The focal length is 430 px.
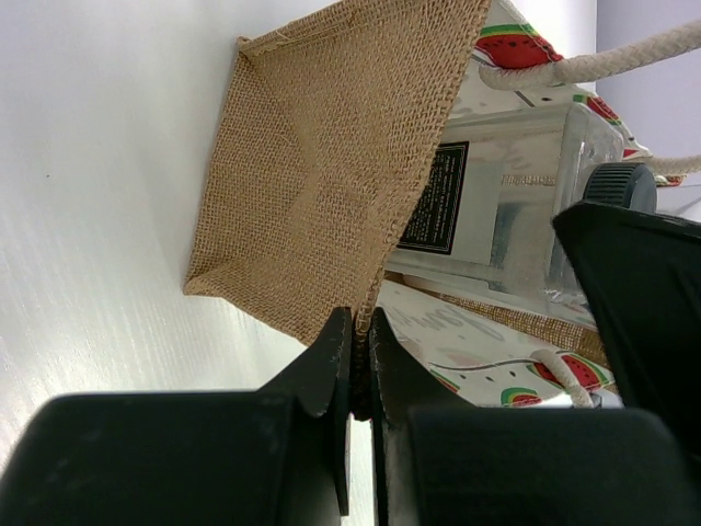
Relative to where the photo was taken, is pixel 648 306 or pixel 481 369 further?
pixel 481 369

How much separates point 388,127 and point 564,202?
0.074 metres

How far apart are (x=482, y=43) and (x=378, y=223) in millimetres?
73

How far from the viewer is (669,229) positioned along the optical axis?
0.106 metres

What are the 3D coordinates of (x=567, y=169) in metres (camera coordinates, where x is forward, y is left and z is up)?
(0.159, -0.079, 0.035)

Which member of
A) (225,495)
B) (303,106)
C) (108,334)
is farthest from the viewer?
(108,334)

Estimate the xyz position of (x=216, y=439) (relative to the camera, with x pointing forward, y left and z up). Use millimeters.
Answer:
(32, 10, -13)

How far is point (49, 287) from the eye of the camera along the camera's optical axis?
0.617 ft

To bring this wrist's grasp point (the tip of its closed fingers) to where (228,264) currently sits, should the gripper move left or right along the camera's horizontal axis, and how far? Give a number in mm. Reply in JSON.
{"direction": "left", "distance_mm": 64}

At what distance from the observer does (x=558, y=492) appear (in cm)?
2.9

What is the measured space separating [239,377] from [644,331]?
0.696ft

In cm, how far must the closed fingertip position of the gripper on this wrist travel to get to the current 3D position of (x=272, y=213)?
7.4

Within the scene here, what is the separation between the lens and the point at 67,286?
0.192m

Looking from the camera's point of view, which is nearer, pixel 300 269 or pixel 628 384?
pixel 628 384

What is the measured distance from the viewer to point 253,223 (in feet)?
0.667

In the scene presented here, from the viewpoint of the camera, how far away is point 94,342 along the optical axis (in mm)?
203

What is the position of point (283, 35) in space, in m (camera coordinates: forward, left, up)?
(0.186, 0.032, 0.100)

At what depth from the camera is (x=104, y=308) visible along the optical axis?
0.668 feet

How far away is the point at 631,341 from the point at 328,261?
0.096 m

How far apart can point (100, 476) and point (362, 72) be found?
15.0cm

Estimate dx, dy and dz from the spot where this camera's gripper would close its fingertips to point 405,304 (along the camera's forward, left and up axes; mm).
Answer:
(85, -26, -3)

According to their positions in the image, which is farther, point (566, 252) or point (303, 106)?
point (303, 106)

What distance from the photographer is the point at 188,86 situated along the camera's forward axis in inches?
8.37

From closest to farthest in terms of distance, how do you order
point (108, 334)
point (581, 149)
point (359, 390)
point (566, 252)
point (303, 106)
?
1. point (359, 390)
2. point (566, 252)
3. point (581, 149)
4. point (303, 106)
5. point (108, 334)

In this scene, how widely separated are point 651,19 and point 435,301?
1.634ft

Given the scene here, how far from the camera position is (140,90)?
19.9cm

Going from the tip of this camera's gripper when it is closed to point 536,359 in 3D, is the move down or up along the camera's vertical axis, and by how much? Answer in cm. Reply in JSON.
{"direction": "down", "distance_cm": 3.4}
